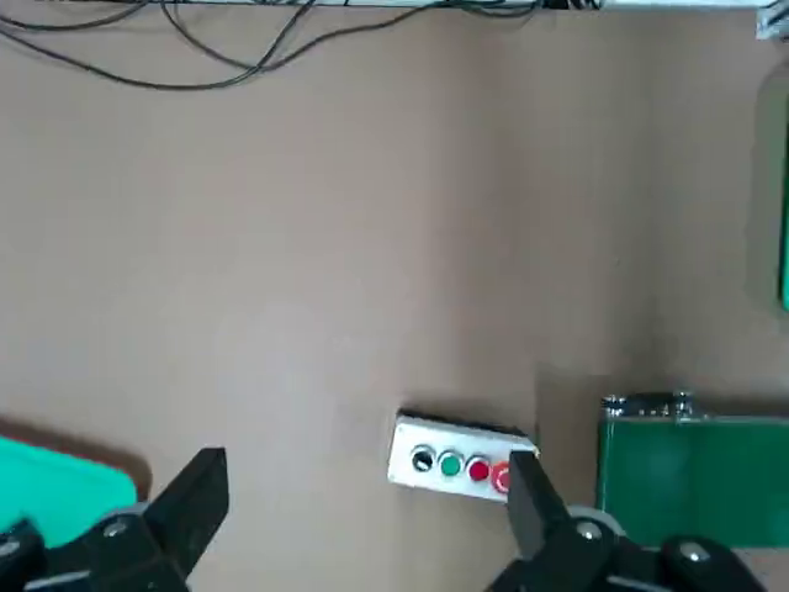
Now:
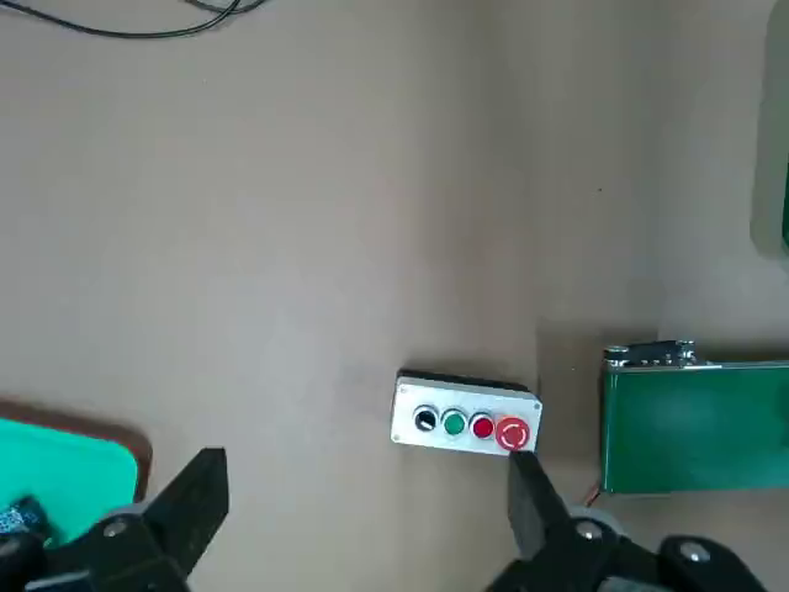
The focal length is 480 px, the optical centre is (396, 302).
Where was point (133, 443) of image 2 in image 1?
[134, 470]
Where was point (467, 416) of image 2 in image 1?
[464, 458]
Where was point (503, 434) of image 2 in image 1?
[499, 478]
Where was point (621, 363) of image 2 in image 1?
[618, 412]
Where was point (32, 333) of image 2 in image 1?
[47, 357]
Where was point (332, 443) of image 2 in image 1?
[329, 480]
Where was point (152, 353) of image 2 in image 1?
[159, 381]
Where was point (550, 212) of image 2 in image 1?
[550, 263]
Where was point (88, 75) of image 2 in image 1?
[124, 120]
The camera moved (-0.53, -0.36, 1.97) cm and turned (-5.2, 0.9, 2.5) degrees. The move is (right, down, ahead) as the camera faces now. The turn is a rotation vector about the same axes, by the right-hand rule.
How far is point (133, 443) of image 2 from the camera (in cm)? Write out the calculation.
Match in image 1: (134, 470)
Lens distortion: small
Corrected for the turn = (134, 470) rotated by (5.2, -0.9, -2.5) degrees = (138, 435)
Parallax in y = 435 − 443 = -8 px, too small to triangulate
Depth ≈ 61.7 cm
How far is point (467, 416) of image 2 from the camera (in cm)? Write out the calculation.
Match in image 1: (464, 458)
Lens distortion: small
Corrected for the turn = (464, 458) rotated by (5.2, -0.9, -2.5) degrees = (460, 408)
Parallax in y = 408 − 416 = -8 px, too small to triangulate
Depth ≈ 55.3 cm
